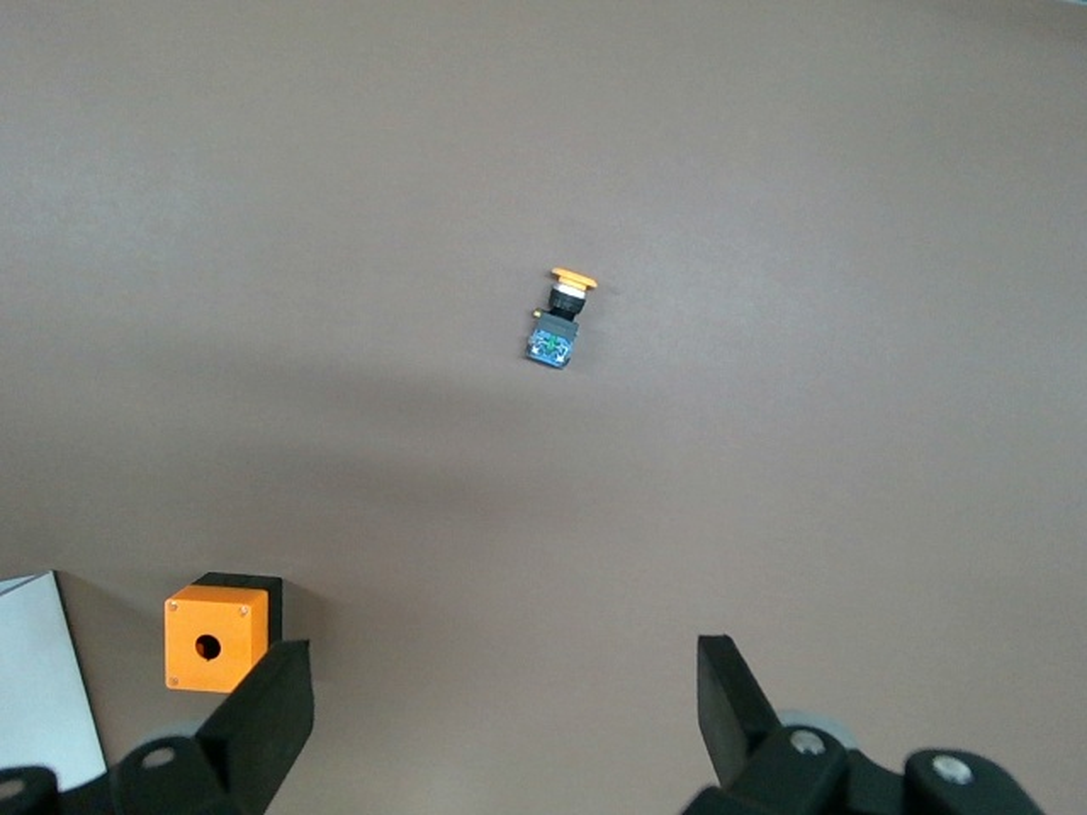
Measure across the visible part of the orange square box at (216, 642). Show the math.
Real size ~ 8.5 cm
Opposite edges: (213, 691), (220, 584)
Size in the image = sqrt((220 - 213)**2 + (691 - 584)**2) = 107 px
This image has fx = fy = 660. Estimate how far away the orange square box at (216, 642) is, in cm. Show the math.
Depth = focal length * real size / size in the image = 660 * 8.5 / 107 = 52.4 cm
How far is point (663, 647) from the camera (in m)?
0.58
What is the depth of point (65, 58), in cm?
53.7
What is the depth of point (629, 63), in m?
0.53
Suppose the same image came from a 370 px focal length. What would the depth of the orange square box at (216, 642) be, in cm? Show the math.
Depth = focal length * real size / size in the image = 370 * 8.5 / 107 = 29.4 cm
